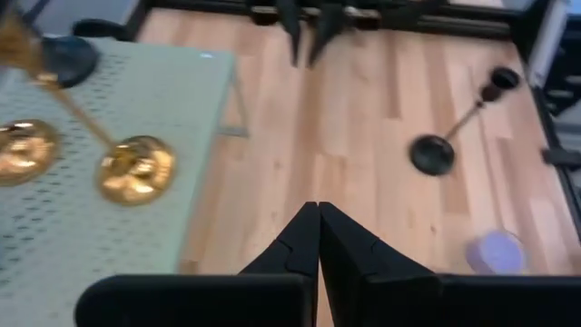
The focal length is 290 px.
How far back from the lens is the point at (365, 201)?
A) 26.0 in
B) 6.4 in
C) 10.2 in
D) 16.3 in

D

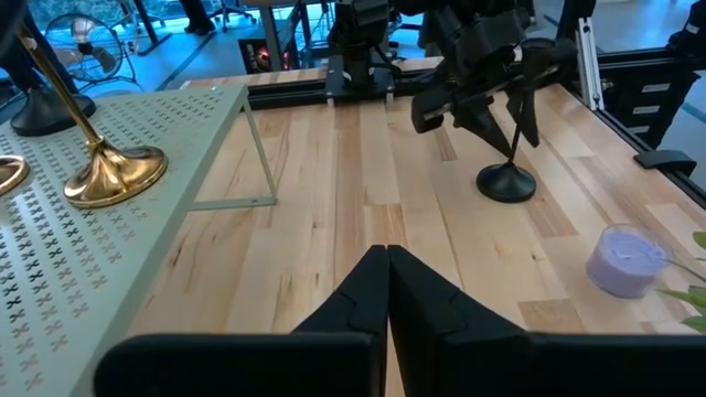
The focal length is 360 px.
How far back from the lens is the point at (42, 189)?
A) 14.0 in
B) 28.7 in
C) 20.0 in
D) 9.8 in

D

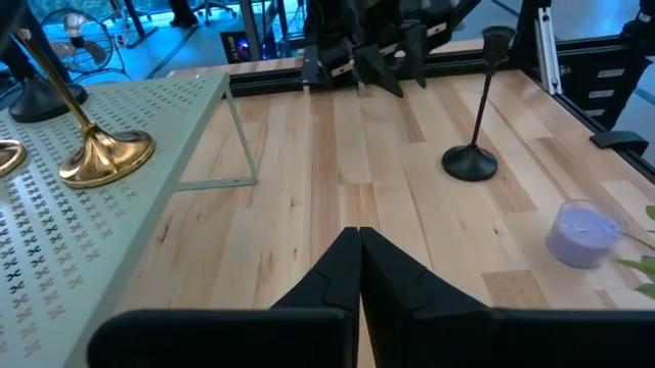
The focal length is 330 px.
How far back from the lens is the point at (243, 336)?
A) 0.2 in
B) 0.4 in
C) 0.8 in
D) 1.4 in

D

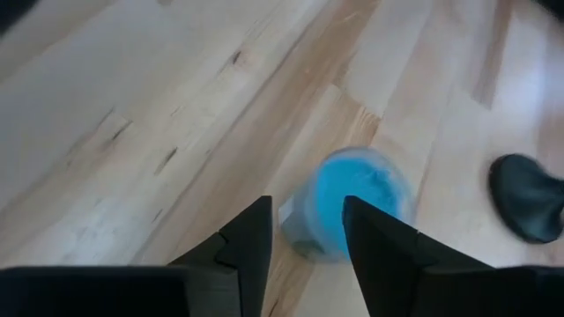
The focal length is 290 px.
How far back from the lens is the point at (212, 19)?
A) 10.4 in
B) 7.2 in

B

